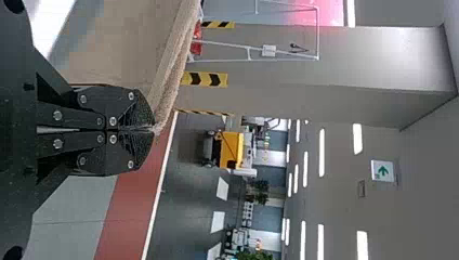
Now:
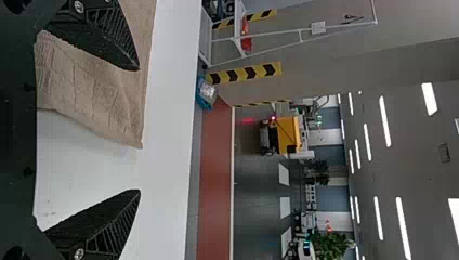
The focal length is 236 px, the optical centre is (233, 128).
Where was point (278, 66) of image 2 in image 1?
[224, 78]
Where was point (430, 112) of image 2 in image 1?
[356, 151]
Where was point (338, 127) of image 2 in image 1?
[283, 150]
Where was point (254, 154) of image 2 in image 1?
[193, 164]
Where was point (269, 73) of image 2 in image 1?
[213, 83]
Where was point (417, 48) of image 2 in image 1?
[348, 90]
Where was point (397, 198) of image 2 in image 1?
[320, 225]
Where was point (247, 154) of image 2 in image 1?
[185, 162]
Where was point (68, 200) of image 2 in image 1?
out of view
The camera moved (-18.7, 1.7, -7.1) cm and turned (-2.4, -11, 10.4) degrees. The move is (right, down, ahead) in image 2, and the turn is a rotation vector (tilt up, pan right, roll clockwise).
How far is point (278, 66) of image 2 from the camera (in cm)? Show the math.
Same point in image 1: (224, 78)
Lens distortion: small
Without the rotation = (224, 78) rotated by (2.4, 11, -10.4) degrees = (259, 66)
Parallax in x = 259 - 278 = -19 px
Pixels from centre = 259 - 233 = 26 px
Depth = (focal length * move right - pixels from centre * move ahead) / parallax = (236 * (-18.7) - 26 * (-7.1)) / (-19) = (-4413.2 - (-184.6)) / (-19) = -4228.6 / (-19) = 222.6 cm
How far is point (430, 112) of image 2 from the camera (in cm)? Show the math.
Same point in image 1: (356, 151)
Lens distortion: small
Without the rotation = (356, 151) rotated by (2.4, 11, -10.4) degrees = (422, 113)
Parallax in x = 422 - 430 = -8 px, too small to triangulate
Depth ≈ 340.9 cm
